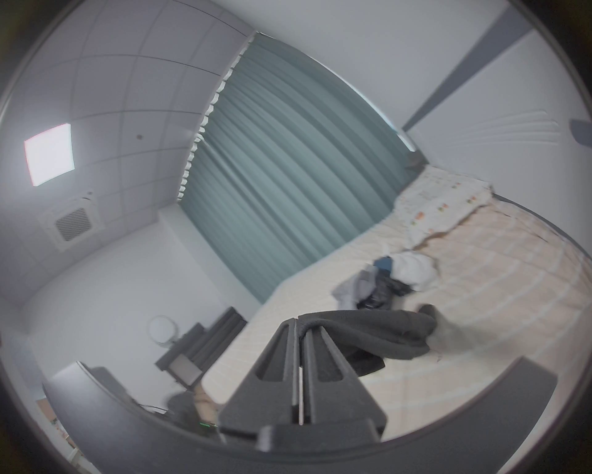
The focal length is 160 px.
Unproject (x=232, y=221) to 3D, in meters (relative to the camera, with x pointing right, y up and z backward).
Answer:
(-1.012, 0.255, -2.451)

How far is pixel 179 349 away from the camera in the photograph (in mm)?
1788

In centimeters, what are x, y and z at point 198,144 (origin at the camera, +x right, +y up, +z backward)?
(-153.3, 146.9, -207.9)

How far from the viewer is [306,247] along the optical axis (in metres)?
2.076

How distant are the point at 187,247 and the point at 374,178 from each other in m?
3.206

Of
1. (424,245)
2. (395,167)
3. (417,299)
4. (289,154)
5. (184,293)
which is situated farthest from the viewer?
(184,293)

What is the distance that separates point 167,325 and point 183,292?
66.9 centimetres

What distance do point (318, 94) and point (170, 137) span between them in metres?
2.035

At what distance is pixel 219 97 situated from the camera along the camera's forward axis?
1612 mm

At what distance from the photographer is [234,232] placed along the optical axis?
8.329 ft

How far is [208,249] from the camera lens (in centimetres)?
296.3

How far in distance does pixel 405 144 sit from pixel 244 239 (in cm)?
243.1

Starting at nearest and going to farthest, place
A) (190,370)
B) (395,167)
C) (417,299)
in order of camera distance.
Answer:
1. (417,299)
2. (395,167)
3. (190,370)

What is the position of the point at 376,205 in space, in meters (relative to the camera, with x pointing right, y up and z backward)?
(0.824, 0.317, -1.501)

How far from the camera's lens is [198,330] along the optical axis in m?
2.135

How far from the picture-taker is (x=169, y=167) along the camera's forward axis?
2.078m

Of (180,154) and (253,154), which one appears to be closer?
(253,154)

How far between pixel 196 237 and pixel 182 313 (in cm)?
149.5

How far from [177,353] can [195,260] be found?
163.2cm

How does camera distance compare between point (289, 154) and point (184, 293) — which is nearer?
point (289, 154)

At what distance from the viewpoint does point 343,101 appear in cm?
120.5

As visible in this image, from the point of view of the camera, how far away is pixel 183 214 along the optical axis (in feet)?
9.628

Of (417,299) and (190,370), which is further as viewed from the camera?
(190,370)
